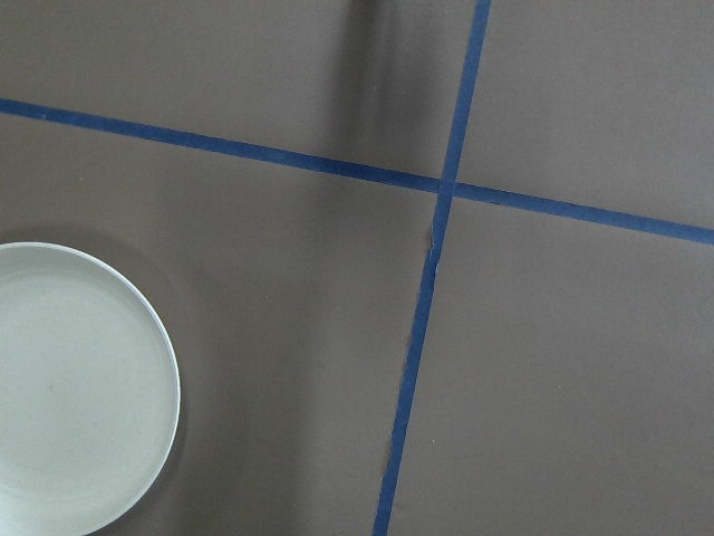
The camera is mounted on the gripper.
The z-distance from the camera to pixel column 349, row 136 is 35.7 centimetres.
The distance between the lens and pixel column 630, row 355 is 35.9 centimetres.
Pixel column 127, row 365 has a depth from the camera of 35.8 centimetres.
